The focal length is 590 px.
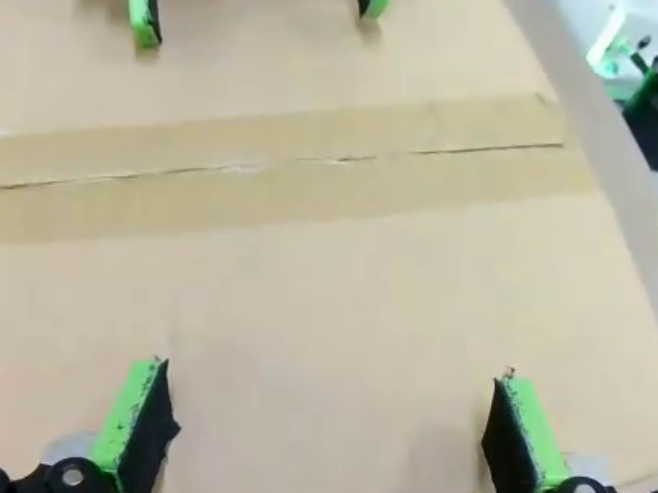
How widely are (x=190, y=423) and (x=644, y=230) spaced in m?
0.313

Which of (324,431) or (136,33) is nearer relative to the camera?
(324,431)

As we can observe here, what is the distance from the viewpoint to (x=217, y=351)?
16.3 centimetres

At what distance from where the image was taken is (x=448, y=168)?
206mm

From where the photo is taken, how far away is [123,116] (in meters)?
0.204

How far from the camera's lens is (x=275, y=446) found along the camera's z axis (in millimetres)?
151

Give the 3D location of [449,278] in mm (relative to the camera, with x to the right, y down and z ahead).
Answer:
(38, 10, 184)

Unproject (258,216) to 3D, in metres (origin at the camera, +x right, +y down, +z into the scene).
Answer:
(-0.022, -0.010, 0.188)

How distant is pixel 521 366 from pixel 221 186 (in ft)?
0.360

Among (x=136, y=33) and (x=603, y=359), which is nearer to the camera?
(x=603, y=359)

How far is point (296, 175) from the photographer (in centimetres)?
19.8

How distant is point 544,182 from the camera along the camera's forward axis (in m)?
0.205

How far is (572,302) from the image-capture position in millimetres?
174

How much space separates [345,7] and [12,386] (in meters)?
0.201

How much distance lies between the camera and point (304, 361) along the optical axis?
0.165 metres

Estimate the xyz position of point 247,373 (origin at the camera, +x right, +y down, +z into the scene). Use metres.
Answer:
(-0.022, 0.035, 0.161)

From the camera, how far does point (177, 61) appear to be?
8.71 inches

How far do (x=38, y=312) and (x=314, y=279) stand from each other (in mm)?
84

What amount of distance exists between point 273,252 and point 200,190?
3.3cm

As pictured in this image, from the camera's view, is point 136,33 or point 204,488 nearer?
point 204,488

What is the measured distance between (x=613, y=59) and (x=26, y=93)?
0.593 meters

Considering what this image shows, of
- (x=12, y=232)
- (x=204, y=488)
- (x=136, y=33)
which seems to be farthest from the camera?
(x=136, y=33)

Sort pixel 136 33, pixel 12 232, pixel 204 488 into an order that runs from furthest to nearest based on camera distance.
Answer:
pixel 136 33, pixel 12 232, pixel 204 488
